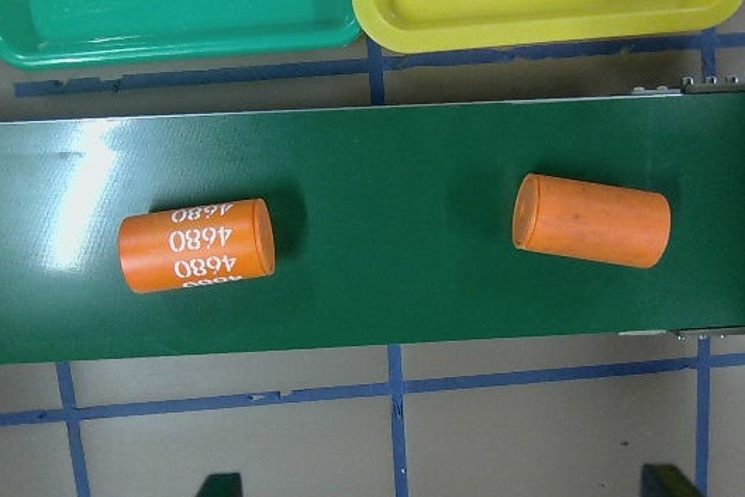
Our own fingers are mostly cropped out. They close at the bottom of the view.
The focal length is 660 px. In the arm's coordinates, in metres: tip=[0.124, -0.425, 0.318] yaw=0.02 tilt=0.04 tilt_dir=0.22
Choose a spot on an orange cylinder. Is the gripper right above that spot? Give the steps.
Orange cylinder: at (569, 218)
Going straight down, the gripper lands at: (394, 298)
Offset right in the image ≈ 0.103 m
Offset up in the image ≈ 0.049 m
Image right, in the arm's axes = (cos(yaw), sin(yaw)) = (cos(0.02), sin(0.02)) = (1.000, 0.020)
Image up, in the arm's axes = (-sin(yaw), cos(yaw)) = (-0.020, 1.000)
Move = offset right × image right + offset up × image up = 0.103 × (1.000, 0.020) + 0.049 × (-0.020, 1.000) = (0.102, 0.051) m
Goal = tip + move = (0.124, -0.425) + (0.102, 0.051) = (0.226, -0.374) m
Length of the move = √(0.102² + 0.051²) = 0.114 m
Lined up (within 0.02 m)? 0.114 ≥ 0.02, so no
